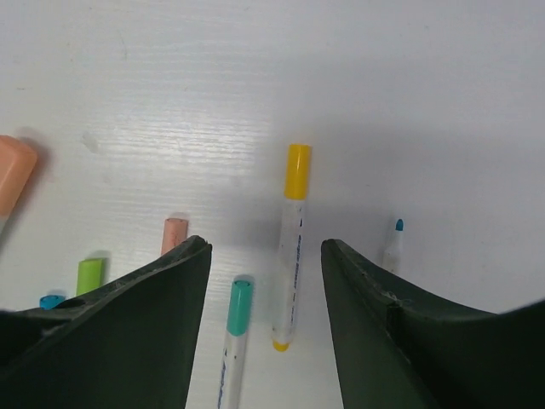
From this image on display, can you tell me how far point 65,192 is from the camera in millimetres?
198

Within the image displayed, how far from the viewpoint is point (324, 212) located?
0.650 ft

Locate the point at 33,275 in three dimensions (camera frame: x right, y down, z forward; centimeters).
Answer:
(-14.7, 4.6, 20.5)

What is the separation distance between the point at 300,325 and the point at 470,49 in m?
0.19

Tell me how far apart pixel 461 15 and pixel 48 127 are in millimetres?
243

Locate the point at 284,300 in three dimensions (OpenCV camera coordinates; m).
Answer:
(0.009, 0.059, 0.202)

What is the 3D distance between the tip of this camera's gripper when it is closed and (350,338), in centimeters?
6.2

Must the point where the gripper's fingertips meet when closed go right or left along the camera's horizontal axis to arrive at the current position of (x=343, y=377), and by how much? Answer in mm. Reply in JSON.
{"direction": "right", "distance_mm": 26}

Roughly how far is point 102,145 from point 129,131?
18mm

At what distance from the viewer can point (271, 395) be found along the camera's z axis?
0.21 metres

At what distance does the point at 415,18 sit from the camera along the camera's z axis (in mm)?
184

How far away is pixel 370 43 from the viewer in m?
0.19

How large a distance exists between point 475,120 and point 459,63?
3.4 centimetres

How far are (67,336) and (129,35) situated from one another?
18.6cm

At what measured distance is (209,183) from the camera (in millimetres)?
197

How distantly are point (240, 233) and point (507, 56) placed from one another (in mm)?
183

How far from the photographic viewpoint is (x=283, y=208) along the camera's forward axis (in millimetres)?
197

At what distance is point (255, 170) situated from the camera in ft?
0.64

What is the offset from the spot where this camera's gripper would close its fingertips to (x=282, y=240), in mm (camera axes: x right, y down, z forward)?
(10, 4, 49)

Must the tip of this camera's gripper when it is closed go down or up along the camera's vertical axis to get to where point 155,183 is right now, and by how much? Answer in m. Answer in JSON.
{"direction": "up", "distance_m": 0.029}

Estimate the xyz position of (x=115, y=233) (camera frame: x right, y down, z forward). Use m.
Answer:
(-0.094, 0.019, 0.201)

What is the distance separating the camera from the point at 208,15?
185 mm
